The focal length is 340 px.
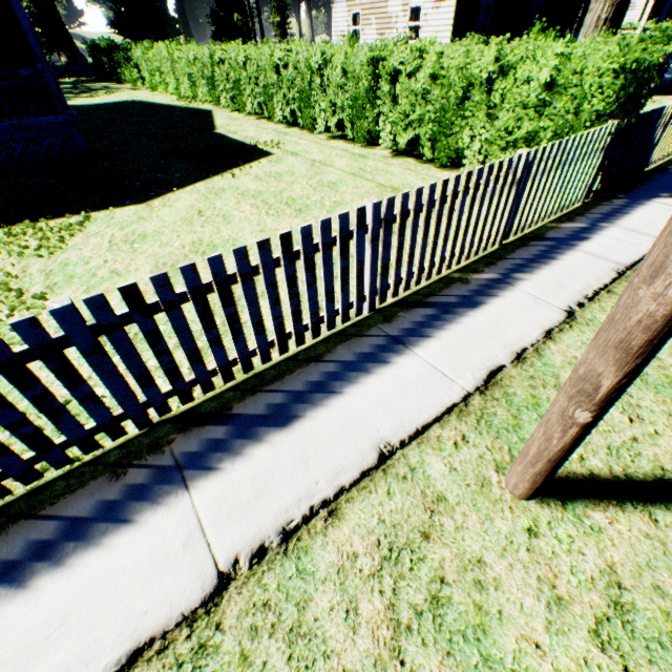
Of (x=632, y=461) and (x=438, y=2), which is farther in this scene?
(x=438, y=2)

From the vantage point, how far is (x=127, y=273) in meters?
4.81

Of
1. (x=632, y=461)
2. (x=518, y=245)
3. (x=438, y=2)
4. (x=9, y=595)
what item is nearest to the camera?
(x=9, y=595)

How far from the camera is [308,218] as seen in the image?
6043 mm

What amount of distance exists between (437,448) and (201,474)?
1.75 m

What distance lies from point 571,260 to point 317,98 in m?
9.11

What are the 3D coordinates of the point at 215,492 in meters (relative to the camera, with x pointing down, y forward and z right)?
(1.09, 2.34, -0.84)

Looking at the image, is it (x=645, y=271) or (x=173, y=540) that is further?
(x=173, y=540)

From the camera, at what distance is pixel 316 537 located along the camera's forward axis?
2.10m

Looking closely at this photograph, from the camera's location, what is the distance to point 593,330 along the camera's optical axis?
3.44 metres

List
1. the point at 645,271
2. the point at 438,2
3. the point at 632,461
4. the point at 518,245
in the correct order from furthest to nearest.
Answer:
1. the point at 438,2
2. the point at 518,245
3. the point at 632,461
4. the point at 645,271

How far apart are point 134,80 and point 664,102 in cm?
3034

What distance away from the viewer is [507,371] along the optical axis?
3.07 m

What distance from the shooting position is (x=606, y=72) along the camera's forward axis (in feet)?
16.5

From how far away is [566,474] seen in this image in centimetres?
235

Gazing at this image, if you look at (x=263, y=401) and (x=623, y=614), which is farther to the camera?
(x=263, y=401)

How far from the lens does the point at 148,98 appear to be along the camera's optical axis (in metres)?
20.3

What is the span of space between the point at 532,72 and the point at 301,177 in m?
4.71

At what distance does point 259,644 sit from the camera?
5.71ft

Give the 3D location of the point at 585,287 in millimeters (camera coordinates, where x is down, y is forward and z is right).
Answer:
(-584, 4020, 2983)

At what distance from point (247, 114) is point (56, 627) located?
56.2 ft

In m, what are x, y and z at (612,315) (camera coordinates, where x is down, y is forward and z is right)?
(-0.08, 1.35, 1.11)

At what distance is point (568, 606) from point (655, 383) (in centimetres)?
214
